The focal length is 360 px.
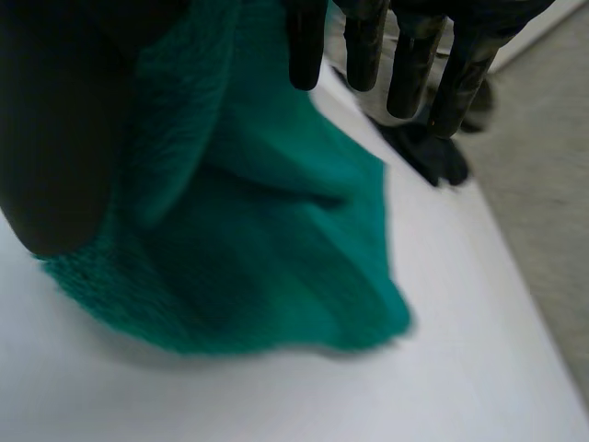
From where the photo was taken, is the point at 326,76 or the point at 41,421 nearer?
the point at 41,421

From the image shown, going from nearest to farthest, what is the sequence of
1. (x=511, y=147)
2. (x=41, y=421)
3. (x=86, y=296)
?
(x=41, y=421)
(x=86, y=296)
(x=511, y=147)

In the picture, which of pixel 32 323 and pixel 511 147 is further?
pixel 511 147

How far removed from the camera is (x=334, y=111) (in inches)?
16.12

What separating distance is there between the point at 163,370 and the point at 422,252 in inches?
11.37

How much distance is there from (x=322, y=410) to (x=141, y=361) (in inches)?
3.86

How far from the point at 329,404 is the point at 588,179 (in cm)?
60.6

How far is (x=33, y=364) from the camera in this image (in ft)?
0.400

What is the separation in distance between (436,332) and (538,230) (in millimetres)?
417

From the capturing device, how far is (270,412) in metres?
0.169

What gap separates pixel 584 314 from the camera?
1.646 ft

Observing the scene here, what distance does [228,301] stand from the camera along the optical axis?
0.181 metres

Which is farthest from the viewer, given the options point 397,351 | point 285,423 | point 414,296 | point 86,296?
point 414,296

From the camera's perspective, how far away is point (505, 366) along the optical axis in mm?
360

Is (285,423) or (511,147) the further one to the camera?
(511,147)

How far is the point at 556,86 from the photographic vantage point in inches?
26.57

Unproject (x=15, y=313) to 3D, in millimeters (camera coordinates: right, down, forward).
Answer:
(-97, 33, 126)

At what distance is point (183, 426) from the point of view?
0.465 ft

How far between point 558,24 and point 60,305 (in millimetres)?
954

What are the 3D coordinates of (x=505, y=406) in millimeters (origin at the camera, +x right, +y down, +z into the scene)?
(189, 166, 317)

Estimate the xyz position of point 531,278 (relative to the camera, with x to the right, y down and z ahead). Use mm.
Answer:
(384, 97, 575)

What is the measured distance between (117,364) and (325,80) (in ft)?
1.287

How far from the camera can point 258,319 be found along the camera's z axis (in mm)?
186
